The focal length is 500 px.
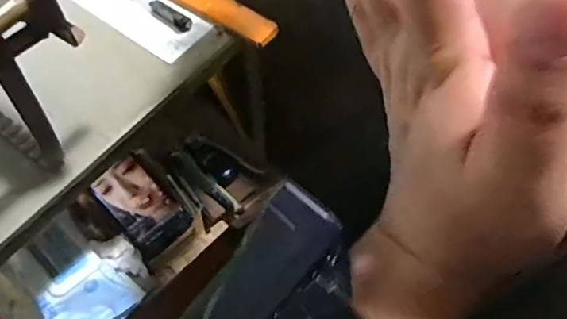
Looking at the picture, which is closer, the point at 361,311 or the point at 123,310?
the point at 361,311

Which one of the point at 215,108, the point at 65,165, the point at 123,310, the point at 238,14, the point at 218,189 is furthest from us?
the point at 215,108

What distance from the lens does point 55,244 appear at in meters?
0.558

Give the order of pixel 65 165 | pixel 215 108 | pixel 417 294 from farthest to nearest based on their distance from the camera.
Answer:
pixel 215 108
pixel 65 165
pixel 417 294

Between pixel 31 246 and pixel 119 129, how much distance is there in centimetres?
19.9

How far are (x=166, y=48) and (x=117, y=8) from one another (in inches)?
3.23

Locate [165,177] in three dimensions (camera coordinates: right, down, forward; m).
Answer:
(-0.157, 0.024, 0.664)

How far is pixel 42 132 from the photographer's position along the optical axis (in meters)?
0.389

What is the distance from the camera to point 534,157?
0.444ft

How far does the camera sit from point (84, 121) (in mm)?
471

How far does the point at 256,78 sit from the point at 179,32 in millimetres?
230

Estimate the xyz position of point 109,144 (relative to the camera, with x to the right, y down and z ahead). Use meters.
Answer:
(-0.158, -0.013, 0.453)

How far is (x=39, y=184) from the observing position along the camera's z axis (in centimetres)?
43.5

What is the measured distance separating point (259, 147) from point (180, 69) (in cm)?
28.7

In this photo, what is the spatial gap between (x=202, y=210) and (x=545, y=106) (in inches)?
21.96

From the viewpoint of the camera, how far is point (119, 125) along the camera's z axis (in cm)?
46.4

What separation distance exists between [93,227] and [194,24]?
300 millimetres

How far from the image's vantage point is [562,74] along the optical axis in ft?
0.402

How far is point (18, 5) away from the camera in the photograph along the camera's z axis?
11.81 inches

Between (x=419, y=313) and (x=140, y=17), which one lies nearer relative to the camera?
(x=419, y=313)

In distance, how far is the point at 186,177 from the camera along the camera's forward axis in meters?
0.669

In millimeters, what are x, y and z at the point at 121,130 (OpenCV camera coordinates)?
(-151, -27, 463)

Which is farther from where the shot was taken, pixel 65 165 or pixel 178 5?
pixel 178 5
